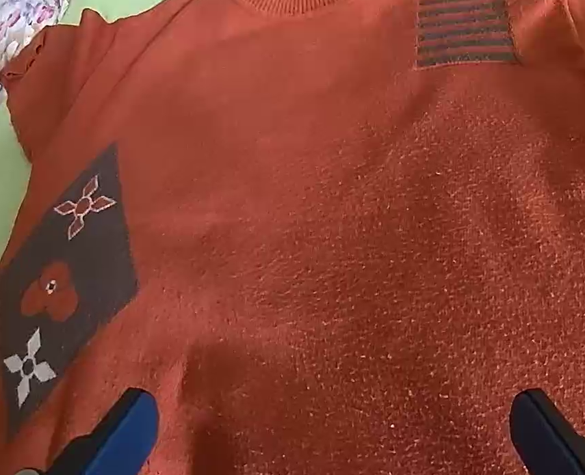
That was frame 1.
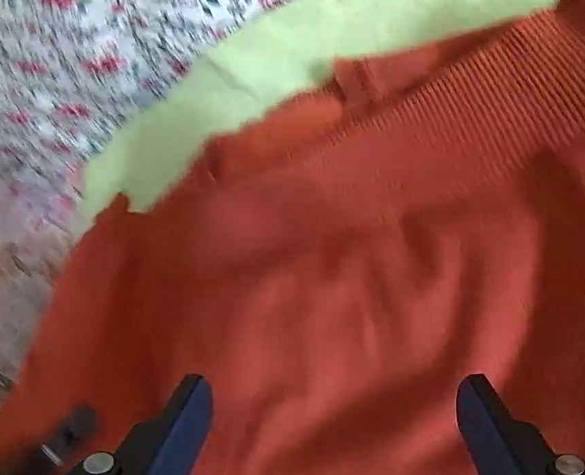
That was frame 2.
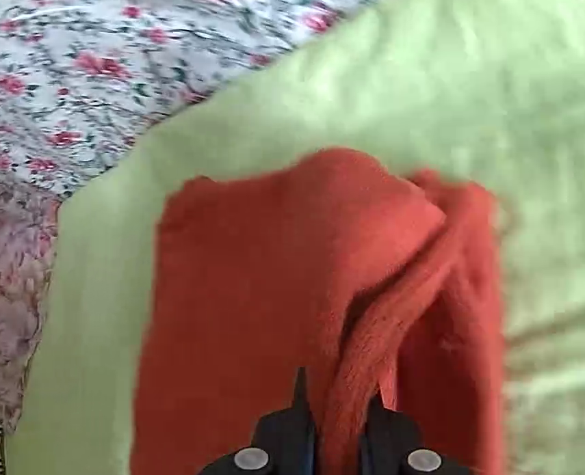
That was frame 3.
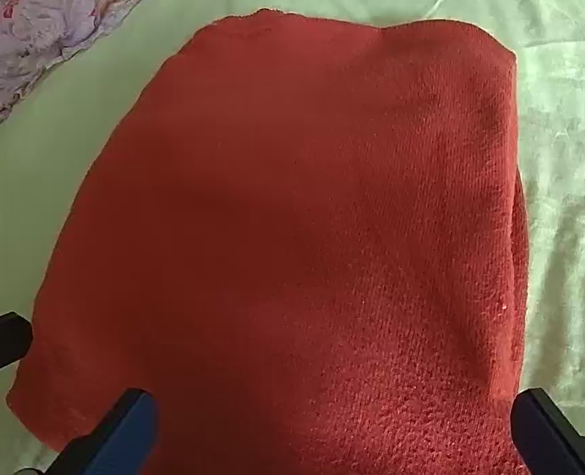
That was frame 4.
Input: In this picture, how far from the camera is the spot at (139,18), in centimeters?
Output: 47.1
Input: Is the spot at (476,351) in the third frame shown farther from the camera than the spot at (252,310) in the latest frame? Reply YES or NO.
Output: NO
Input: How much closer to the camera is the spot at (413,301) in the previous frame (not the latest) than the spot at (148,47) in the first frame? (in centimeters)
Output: 28.1
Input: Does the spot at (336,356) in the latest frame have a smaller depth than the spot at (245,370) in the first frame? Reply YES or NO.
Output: YES
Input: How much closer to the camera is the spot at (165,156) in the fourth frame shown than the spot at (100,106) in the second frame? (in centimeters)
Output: 27.0
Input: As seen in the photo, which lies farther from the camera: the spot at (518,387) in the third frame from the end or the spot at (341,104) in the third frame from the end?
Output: spot at (341,104) in the third frame from the end
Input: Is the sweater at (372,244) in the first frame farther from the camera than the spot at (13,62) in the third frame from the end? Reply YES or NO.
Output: NO
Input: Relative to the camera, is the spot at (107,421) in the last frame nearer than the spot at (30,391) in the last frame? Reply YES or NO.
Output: YES
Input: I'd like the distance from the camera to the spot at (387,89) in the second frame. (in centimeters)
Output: 22.5
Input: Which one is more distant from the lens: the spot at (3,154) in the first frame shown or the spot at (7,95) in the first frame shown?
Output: spot at (7,95) in the first frame shown
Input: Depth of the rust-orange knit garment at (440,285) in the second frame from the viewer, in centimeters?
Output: 17.5
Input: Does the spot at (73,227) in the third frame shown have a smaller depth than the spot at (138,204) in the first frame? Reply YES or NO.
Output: NO
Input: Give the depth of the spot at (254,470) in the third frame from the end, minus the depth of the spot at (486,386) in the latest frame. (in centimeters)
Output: 9.6
